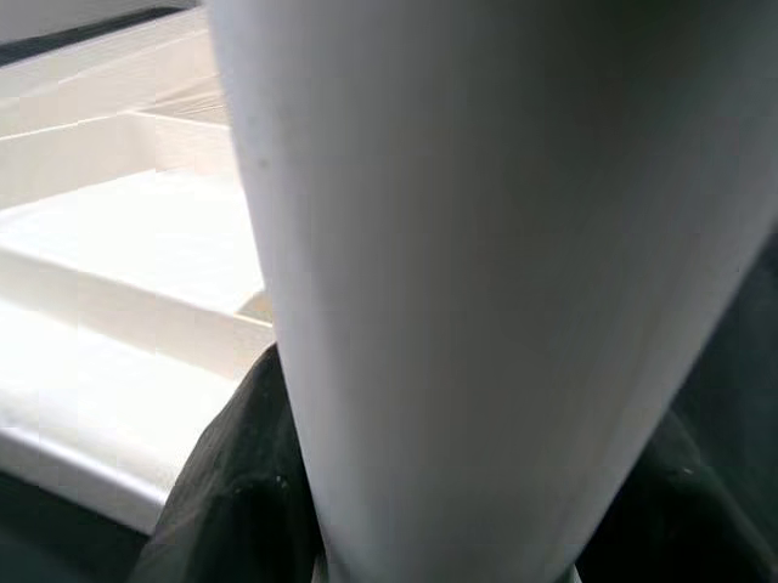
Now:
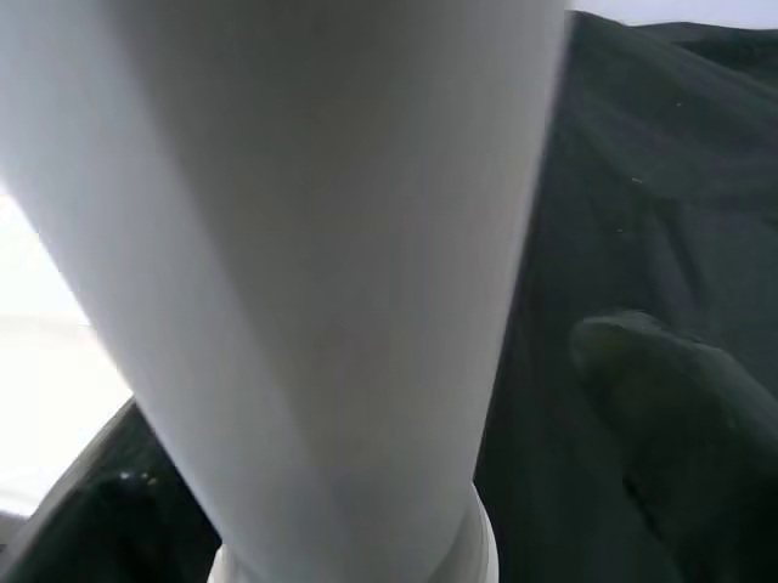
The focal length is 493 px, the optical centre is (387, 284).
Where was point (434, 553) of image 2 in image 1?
out of view
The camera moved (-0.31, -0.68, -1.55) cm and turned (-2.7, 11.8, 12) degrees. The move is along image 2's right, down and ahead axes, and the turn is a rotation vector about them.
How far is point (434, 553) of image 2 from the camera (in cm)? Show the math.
In image 1: out of view, so can't triangulate
Depth by eye ≈ 6.8 cm
